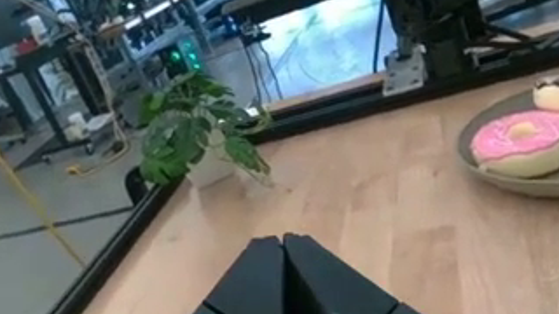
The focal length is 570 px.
How far does the point at (463,16) lie from the point of view of this shot? Tell me briefly.
Answer: Looks like 0.70 metres.
Hey, which is nearer the camera, the point at (182,60) or the point at (93,218)? Answer in a sentence.
Answer: Pretty sure it's the point at (93,218).
Work out how far the point at (62,103) is from the camera's viewpoint. Answer in a sentence.
Answer: The depth is 4.69 metres.
Which has the larger depth value, the point at (456,178) or the point at (72,46)? Tell me briefly.
Answer: Farther: the point at (72,46)
